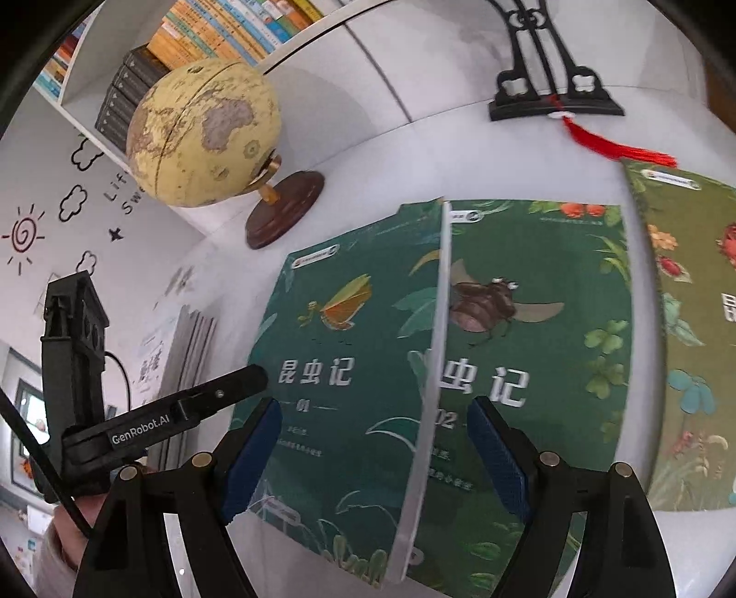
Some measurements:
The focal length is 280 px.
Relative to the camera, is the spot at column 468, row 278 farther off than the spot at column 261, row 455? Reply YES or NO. YES
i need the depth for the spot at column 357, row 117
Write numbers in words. twelve inches
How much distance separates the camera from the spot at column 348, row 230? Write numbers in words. ten inches
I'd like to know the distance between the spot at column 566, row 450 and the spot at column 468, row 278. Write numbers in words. four inches
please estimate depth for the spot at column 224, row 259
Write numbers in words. sixteen inches
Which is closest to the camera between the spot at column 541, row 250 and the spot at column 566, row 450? the spot at column 566, row 450
